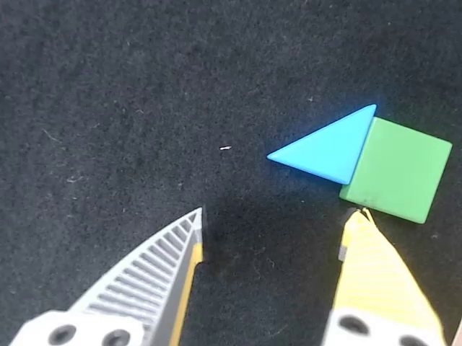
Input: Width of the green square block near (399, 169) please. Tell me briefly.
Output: Somewhere near 34 millimetres.
